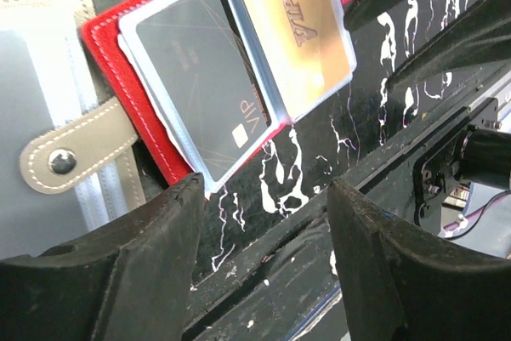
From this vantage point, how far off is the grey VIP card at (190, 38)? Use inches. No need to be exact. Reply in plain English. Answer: From the viewpoint of this photo, the grey VIP card at (190, 38) is 6 inches away.
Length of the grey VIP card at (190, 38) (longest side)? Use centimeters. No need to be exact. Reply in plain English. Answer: Along its longest axis, the grey VIP card at (190, 38) measures 8 centimeters.
